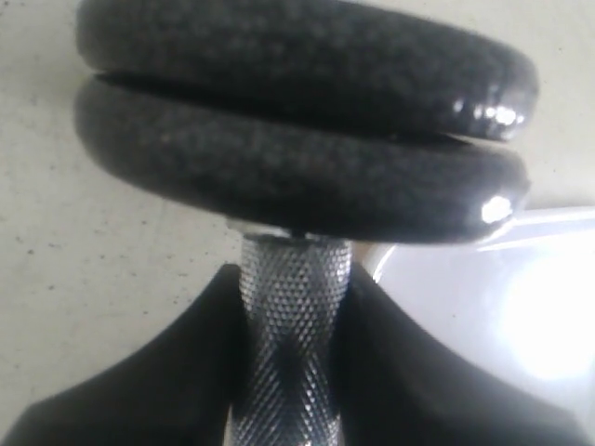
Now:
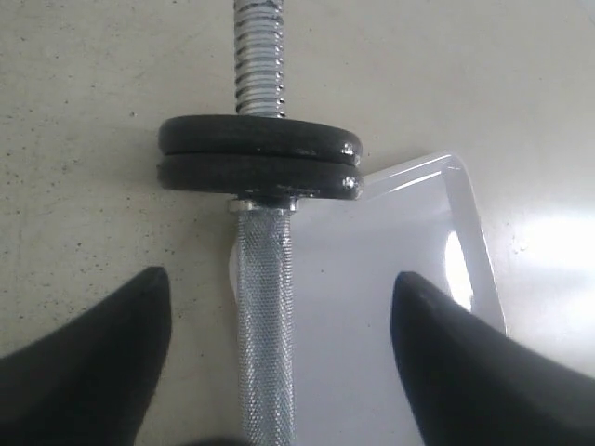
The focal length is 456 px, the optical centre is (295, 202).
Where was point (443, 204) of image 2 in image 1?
out of view
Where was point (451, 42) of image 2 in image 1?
out of view
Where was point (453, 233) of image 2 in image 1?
out of view
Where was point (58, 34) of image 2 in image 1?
out of view
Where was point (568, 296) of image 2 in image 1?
out of view
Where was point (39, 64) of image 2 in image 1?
out of view
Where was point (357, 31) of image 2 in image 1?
out of view
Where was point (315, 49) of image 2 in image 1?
out of view
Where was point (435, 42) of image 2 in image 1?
out of view
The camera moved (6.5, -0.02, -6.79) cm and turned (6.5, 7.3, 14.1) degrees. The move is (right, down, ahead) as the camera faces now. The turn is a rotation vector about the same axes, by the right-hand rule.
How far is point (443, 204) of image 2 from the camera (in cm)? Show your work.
Match in image 1: out of view, so can't triangulate
Depth ≈ 35.1 cm
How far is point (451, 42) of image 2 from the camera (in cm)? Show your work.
Match in image 1: out of view, so can't triangulate
Depth ≈ 38.9 cm
